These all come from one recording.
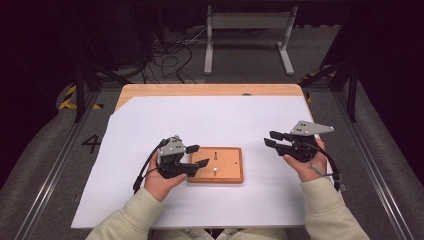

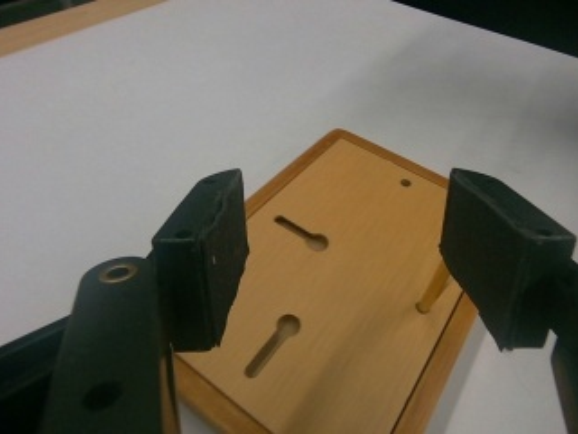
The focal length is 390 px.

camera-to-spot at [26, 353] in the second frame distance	6.9 centimetres
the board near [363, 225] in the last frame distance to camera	19.8 centimetres
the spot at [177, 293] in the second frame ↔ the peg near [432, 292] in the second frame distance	11.4 centimetres
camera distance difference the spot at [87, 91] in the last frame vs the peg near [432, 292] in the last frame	14.7 centimetres
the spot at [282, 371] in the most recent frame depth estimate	14.8 centimetres
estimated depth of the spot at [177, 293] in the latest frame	7.9 centimetres
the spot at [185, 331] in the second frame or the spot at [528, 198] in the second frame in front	the spot at [185, 331] in the second frame
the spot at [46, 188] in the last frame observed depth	23.5 centimetres
